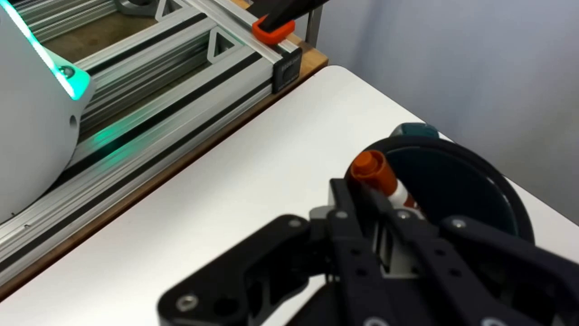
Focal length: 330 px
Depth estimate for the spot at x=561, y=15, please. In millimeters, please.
681 millimeters
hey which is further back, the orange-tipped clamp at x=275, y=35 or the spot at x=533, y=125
the spot at x=533, y=125
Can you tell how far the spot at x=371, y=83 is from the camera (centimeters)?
113.4 centimeters
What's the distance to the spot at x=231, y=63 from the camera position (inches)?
11.6 inches
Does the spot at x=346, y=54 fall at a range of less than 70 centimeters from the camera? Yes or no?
no
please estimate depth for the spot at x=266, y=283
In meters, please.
0.105 meters
